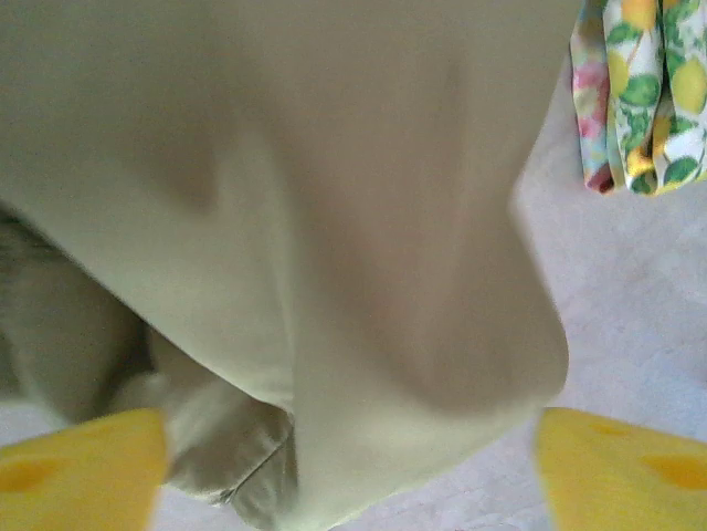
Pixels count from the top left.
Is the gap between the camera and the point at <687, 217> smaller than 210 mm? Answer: No
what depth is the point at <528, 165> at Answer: 261 mm from the camera.
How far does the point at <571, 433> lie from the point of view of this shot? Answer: Depth: 79 mm.
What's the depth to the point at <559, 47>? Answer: I'd say 248 mm.
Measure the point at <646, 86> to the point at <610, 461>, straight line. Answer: Looks like 232 mm.
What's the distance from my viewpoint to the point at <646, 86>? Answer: I'd estimate 225 mm.
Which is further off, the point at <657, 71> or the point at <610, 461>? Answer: The point at <657, 71> sits farther back.
